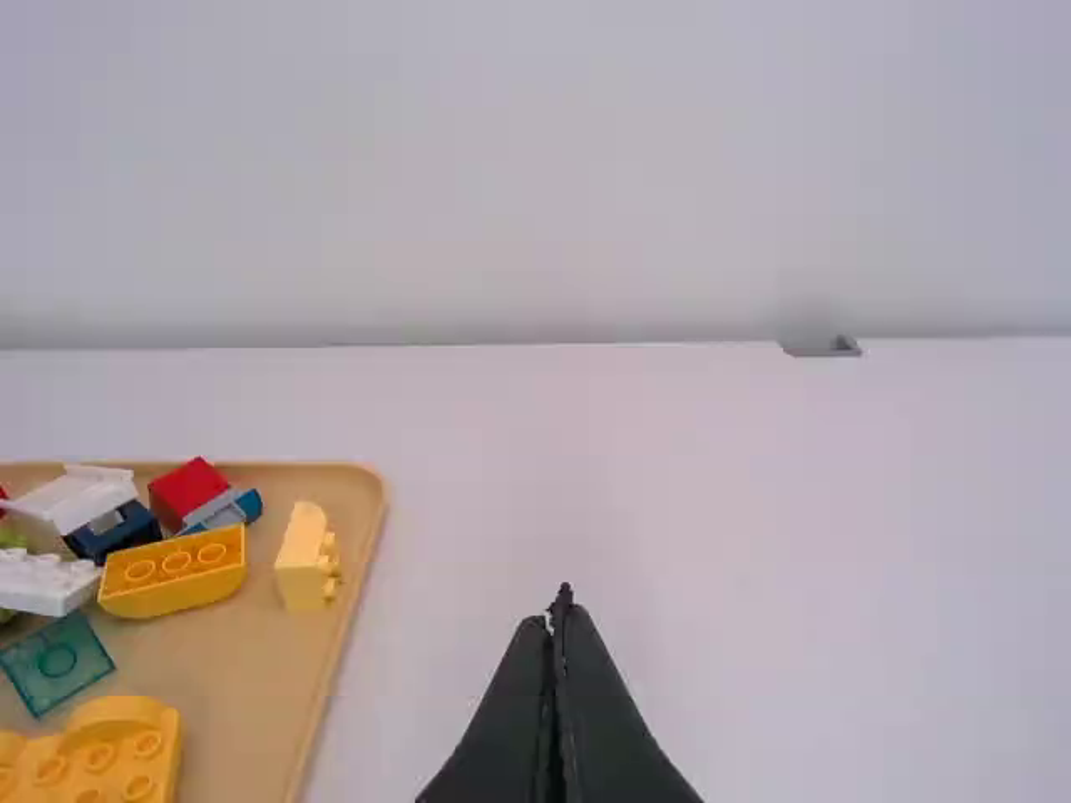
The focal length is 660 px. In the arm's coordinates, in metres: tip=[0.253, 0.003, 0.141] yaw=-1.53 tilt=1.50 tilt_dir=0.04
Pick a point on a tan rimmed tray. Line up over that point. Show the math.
Tan rimmed tray: at (251, 703)
Spot straight below the gripper: below the picture
Gap right in the picture ≈ -0.130 m
Gap up in the picture ≈ 0.114 m
Picture right, in the arm's axes = (cos(yaw), sin(yaw)) = (cos(-1.53), sin(-1.53)) = (0.041, -0.999)
Picture up, in the arm's axes = (-sin(yaw), cos(yaw)) = (0.999, 0.041)
Move = gap right * picture right + gap up * picture up = -0.130 * (0.041, -0.999) + 0.114 * (0.999, 0.041) = (0.109, 0.135) m
New position = tip + move = (0.253, 0.003) + (0.109, 0.135) = (0.362, 0.138) m
Length of the move = sqrt(0.109^2 + 0.135^2) = 0.174 m
Lined up to begin with (within 0.02 m)? 0.174 >= 0.02, so no
